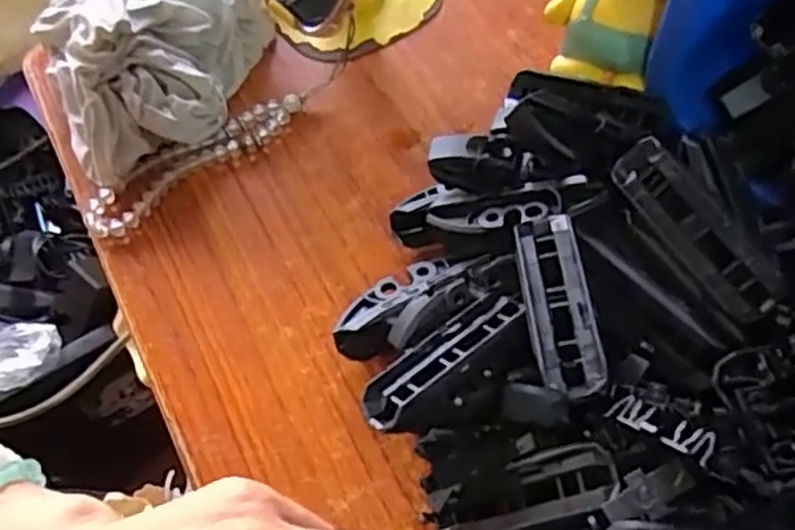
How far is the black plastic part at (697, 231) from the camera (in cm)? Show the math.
Edges: (625, 153), (768, 312)
Real size: about 7.6 cm
Size in pixels = sqrt((768 - 625)^2 + (312 - 153)^2) = 214 px
Focal length: about 760 px
Distance from the camera = focal length * real size / size in pixels = 760 * 7.6 / 214 = 27.0 cm
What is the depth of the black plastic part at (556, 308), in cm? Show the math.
Edges: (537, 219), (580, 401)
Real size: about 6.6 cm
Size in pixels = sqrt((580 - 537)^2 + (401 - 219)^2) = 187 px
Distance from the camera = focal length * real size / size in pixels = 760 * 6.6 / 187 = 26.8 cm
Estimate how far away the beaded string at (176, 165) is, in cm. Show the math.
Edges: (88, 234), (297, 94)
Real size: about 11.9 cm
Size in pixels = sqrt((297 - 88)^2 + (234 - 94)^2) = 252 px
Distance from the camera = focal length * real size / size in pixels = 760 * 11.9 / 252 = 35.9 cm
